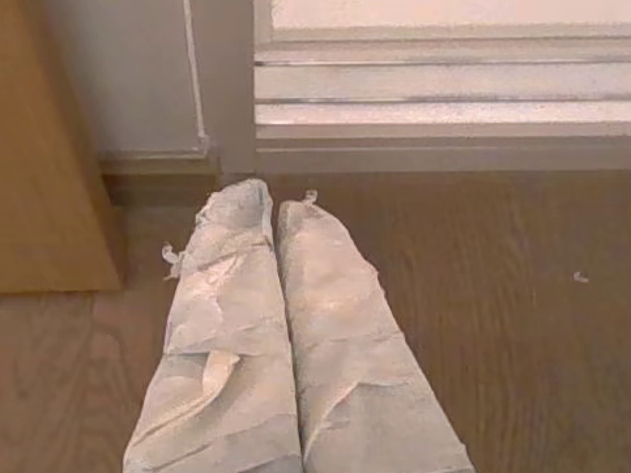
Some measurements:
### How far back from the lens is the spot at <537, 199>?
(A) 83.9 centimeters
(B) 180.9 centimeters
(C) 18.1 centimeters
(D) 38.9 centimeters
A

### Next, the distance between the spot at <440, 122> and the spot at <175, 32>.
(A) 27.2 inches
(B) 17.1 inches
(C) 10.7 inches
C

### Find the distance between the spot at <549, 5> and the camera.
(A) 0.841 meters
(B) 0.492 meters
A

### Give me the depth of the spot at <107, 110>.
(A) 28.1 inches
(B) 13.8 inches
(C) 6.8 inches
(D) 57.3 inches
A

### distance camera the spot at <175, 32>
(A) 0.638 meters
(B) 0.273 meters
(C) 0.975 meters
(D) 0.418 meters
A

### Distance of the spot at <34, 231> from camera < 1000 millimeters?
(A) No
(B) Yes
B

